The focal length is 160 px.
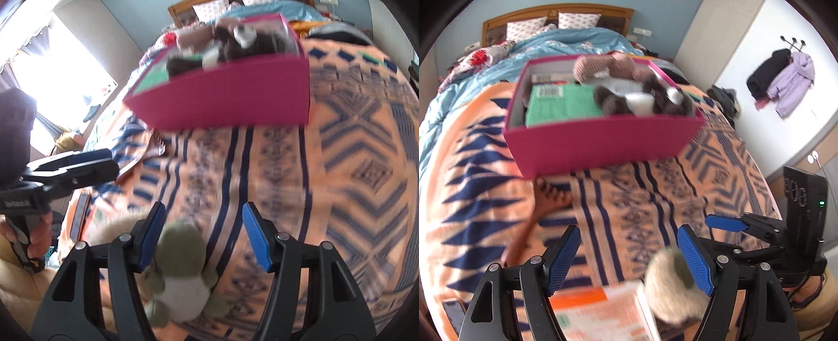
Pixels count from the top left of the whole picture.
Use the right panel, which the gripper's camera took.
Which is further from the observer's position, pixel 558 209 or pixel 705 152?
pixel 705 152

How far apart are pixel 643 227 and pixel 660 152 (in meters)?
0.136

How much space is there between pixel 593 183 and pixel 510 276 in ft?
0.591

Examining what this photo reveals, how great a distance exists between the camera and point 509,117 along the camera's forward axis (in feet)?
0.466

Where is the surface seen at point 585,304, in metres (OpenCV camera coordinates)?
(-0.043, 0.117, 0.122)

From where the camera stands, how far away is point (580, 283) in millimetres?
175

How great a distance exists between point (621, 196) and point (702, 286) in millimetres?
185

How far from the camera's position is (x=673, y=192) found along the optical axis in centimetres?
27.6

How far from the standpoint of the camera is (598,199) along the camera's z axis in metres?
0.232

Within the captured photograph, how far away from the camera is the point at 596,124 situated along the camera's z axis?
17.1cm

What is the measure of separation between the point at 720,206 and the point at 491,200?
16.42 inches

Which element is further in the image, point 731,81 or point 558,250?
point 731,81

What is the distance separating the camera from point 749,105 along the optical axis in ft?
3.634

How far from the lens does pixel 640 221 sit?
0.235 m

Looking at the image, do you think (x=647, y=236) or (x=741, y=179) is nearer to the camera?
(x=647, y=236)

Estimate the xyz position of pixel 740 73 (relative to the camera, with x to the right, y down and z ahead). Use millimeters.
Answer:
(1134, -1143, 1052)

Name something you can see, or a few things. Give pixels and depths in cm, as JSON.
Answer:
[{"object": "dark brown plush", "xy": [658, 101], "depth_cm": 20.1}, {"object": "pink box", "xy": [599, 141], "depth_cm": 20.2}]

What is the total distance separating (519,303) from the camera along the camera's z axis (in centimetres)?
13.3
